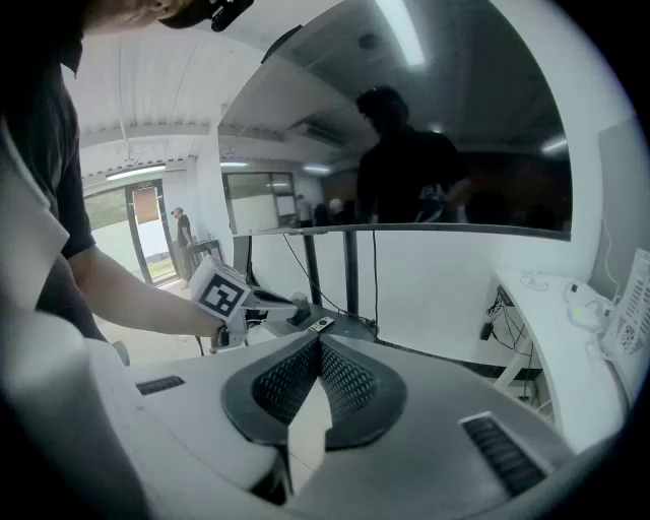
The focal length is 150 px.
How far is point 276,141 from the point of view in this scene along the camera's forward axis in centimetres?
40.9

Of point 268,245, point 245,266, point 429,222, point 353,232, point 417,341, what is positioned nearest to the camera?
point 429,222

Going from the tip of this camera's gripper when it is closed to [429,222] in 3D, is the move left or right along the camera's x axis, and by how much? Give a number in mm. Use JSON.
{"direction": "right", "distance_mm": 200}

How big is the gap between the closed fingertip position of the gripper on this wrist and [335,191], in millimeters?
319

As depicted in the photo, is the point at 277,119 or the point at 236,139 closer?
the point at 277,119

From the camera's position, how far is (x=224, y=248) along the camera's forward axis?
229.6cm

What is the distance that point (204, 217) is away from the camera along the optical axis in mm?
2584

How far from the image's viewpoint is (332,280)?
118.1cm

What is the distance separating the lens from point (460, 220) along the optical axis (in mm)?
203

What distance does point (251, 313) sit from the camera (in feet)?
0.83

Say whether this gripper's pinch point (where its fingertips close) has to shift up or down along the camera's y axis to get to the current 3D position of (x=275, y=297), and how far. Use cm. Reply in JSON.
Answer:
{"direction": "down", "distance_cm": 3.4}

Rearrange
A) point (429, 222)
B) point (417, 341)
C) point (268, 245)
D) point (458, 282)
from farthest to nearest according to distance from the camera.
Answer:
point (268, 245) → point (417, 341) → point (458, 282) → point (429, 222)

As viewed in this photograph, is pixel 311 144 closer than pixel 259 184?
Yes

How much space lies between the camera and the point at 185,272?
2442 millimetres

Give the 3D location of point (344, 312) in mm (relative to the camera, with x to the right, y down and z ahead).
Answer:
(102, 239, 641)

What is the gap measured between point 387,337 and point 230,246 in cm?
232.9

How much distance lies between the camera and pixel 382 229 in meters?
0.30

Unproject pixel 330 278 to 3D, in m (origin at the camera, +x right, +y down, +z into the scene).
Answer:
(0.072, 0.167, 1.187)

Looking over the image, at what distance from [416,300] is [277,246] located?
1.24 meters

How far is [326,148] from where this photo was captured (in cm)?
32.1

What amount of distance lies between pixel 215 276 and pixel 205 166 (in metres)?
3.09

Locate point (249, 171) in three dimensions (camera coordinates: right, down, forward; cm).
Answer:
(-29.3, -35.2, 54.1)

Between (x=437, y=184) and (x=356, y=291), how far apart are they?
1.526 ft

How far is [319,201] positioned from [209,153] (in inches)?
110.34

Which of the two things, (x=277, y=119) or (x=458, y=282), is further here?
(x=458, y=282)

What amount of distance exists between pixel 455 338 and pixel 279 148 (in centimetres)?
128.6

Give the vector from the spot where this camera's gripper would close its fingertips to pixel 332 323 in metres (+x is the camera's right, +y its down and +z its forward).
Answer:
(0.053, 0.217, 0.489)
